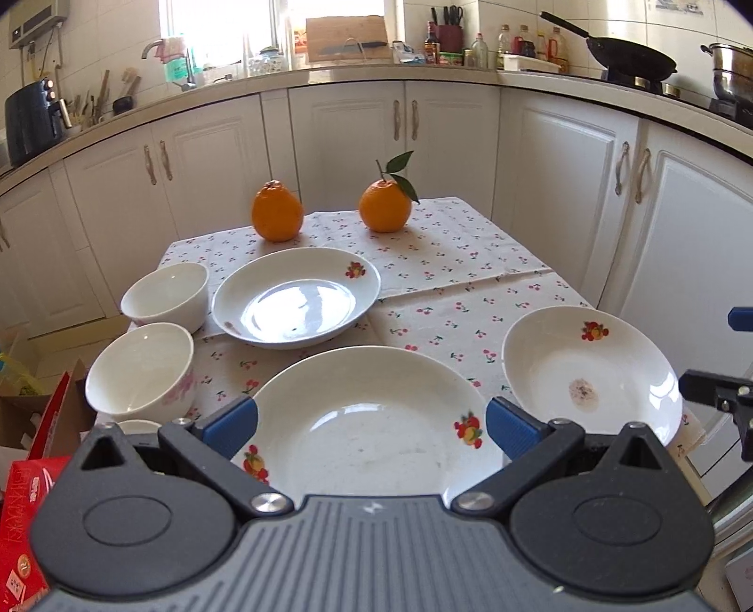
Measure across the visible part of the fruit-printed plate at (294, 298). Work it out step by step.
True size ~ 18.0 cm
Edge pixels: (214, 318), (380, 277)
Size in the image = sqrt((380 - 214)**2 + (318 - 277)**2) = 171 px
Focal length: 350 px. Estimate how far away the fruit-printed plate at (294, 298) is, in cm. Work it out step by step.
Distance from the camera = focal length * true size / size in the image = 350 * 18.0 / 171 = 36.8 cm
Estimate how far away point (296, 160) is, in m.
1.051
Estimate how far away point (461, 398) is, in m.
0.250
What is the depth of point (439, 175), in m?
1.204
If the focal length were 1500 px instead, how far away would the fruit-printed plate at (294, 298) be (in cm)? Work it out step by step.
Distance from the camera = focal length * true size / size in the image = 1500 * 18.0 / 171 = 157.9 cm
